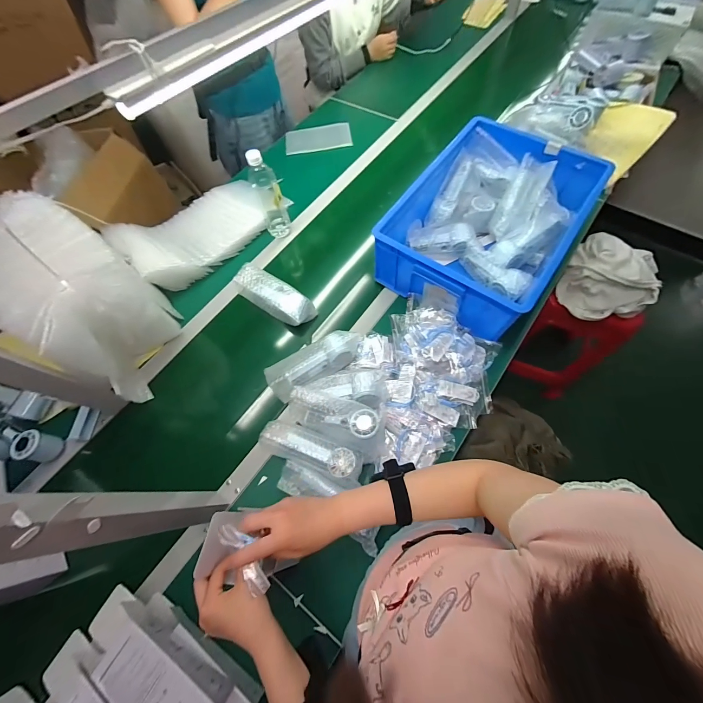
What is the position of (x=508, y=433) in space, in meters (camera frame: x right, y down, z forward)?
(0.623, 0.325, 1.220)

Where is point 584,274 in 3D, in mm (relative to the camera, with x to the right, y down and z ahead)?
(681, -224, 900)

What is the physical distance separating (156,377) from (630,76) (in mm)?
1613

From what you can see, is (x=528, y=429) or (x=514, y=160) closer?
(x=514, y=160)

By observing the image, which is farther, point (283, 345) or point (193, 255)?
point (283, 345)

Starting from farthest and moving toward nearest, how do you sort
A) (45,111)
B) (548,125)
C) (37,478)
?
(548,125) > (37,478) > (45,111)

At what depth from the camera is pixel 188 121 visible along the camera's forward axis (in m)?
1.415

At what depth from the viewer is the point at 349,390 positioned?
2.018ft

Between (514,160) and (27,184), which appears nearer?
(514,160)

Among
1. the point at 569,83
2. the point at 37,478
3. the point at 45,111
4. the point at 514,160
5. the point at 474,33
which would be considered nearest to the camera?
the point at 45,111

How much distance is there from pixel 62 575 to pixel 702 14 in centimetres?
252.5

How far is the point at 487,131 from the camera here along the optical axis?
77.1 centimetres

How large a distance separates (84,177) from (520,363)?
1.877m

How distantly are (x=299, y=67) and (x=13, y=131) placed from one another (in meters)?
1.532

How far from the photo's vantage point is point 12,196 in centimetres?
61.2

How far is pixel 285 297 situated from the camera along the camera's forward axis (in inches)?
28.59

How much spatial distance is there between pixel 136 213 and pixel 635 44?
1.870 m

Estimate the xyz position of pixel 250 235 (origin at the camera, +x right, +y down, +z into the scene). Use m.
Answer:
(-0.277, -0.319, 0.846)

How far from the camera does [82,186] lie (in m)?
1.078

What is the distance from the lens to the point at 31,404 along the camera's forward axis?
2.150ft

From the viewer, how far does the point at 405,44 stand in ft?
4.065

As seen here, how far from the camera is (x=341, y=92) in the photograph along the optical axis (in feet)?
4.098

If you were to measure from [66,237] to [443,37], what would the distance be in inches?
60.44
